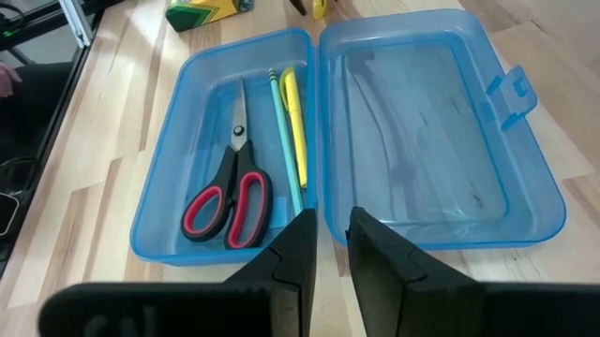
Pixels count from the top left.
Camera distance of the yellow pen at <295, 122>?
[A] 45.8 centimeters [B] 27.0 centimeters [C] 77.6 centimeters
[B] 27.0 centimeters
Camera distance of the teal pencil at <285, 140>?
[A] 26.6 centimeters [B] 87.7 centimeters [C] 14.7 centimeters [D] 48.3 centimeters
[A] 26.6 centimeters
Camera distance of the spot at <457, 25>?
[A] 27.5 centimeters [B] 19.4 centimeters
[A] 27.5 centimeters
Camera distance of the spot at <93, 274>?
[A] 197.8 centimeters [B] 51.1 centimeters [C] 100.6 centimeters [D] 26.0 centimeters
[D] 26.0 centimeters
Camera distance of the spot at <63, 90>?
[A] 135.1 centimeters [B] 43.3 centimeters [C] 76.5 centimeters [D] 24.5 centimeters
[B] 43.3 centimeters
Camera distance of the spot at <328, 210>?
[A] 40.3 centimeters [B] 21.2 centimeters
[B] 21.2 centimeters
